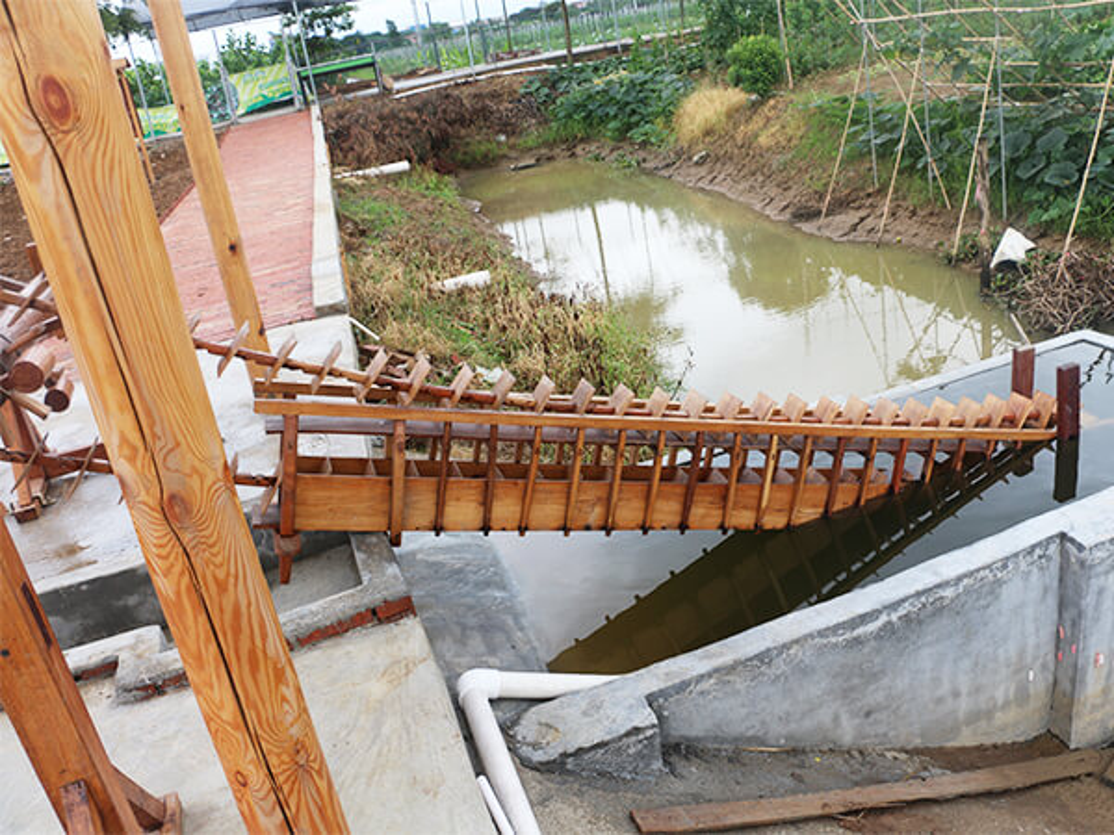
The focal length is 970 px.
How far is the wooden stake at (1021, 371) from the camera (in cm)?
623.4
